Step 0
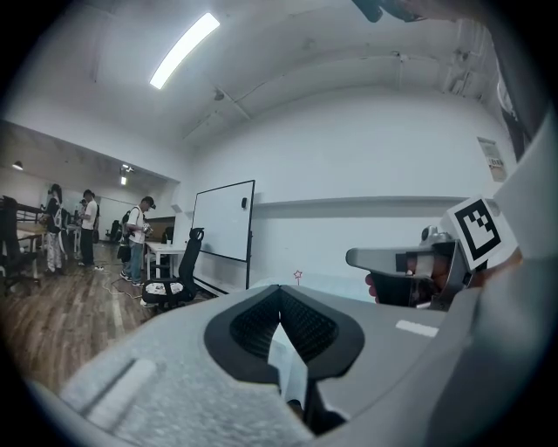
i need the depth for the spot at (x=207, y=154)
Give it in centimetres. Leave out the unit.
241
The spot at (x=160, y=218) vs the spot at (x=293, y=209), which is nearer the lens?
spot at (x=293, y=209)
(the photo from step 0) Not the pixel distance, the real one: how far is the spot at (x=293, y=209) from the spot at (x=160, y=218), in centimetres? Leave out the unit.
431
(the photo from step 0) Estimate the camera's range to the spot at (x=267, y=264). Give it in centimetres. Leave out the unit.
155
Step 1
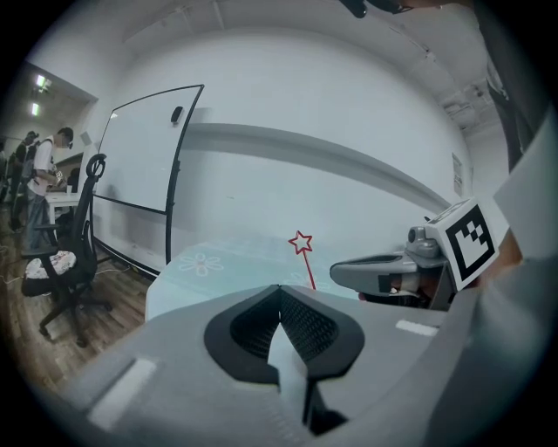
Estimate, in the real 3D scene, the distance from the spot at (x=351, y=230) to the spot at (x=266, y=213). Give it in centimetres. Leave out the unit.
72
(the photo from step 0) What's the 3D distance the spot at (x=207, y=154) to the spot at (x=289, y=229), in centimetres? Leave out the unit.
240
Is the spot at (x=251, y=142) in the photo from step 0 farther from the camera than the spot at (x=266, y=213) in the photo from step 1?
yes
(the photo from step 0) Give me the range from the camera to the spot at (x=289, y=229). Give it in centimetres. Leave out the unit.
150
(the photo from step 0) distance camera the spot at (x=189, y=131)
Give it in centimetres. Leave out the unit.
225
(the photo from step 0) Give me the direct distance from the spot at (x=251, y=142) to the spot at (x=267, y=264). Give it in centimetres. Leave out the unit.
179
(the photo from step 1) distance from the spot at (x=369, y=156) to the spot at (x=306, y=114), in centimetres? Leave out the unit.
55
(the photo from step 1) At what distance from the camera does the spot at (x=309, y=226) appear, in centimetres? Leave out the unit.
100
